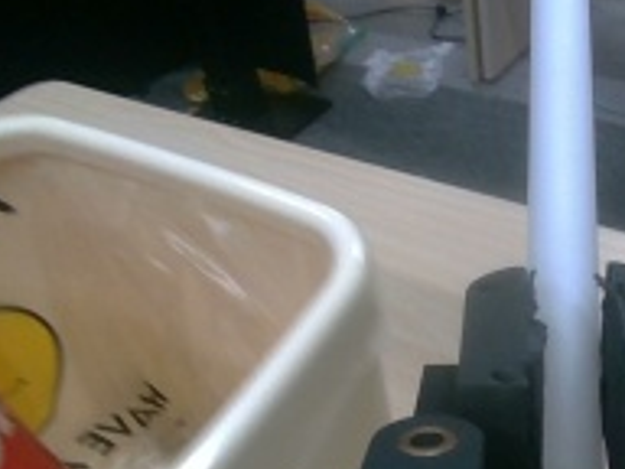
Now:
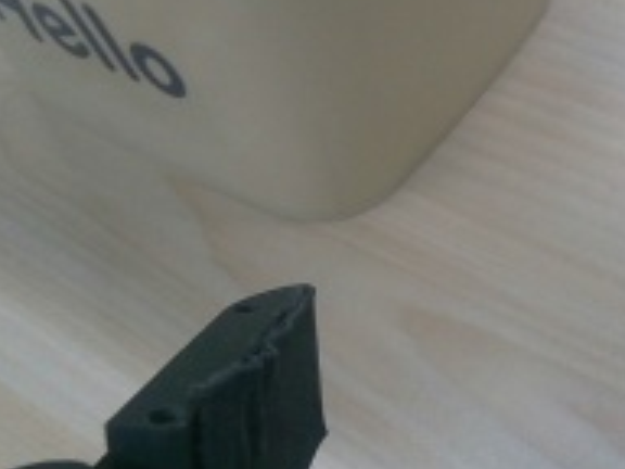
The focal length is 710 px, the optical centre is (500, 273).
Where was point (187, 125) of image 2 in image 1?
out of view
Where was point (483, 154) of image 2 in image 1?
out of view
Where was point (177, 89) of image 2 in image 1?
out of view
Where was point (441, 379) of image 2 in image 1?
out of view
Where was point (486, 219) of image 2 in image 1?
out of view
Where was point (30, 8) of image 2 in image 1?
out of view
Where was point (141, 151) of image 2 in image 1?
out of view
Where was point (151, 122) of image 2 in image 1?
out of view
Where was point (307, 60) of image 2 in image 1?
out of view
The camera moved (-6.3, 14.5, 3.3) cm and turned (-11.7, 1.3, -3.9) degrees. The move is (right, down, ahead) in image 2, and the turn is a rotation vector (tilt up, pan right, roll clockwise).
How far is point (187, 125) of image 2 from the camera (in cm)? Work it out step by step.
Same point in image 1: out of view, so can't triangulate
Depth by eye ≈ 18.1 cm
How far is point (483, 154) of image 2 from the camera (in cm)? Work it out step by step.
Same point in image 1: out of view, so can't triangulate
Depth by eye ≈ 21.2 cm
